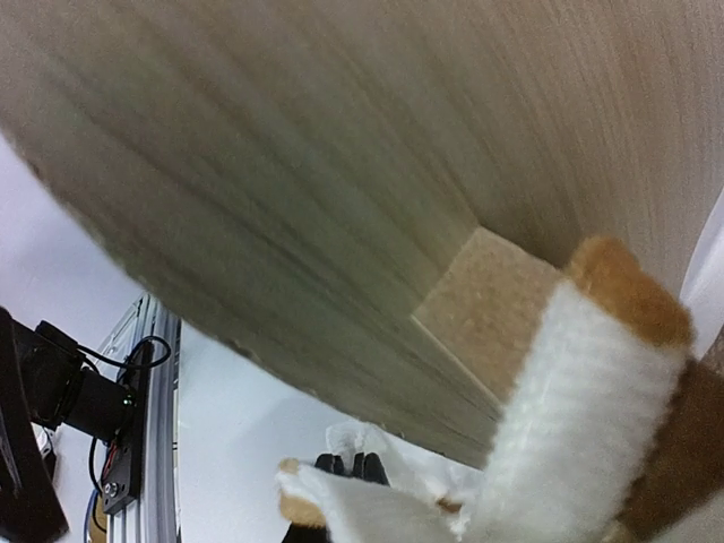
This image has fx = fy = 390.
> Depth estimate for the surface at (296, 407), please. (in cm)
22.4cm.
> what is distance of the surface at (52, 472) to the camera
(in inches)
17.3in.
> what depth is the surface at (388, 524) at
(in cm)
6.2cm.
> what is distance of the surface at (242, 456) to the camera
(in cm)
22.7cm.
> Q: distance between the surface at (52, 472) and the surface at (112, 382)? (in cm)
35.1cm.
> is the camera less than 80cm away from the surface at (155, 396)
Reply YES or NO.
YES.
